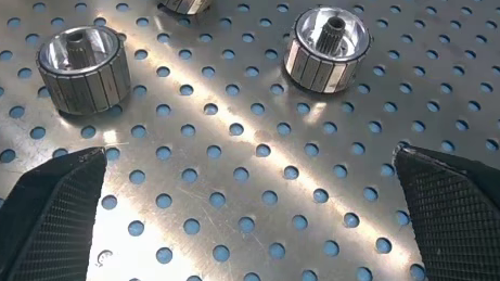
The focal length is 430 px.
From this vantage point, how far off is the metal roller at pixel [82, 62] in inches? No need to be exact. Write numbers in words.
Eight inches.
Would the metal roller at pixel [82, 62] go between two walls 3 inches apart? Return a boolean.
True
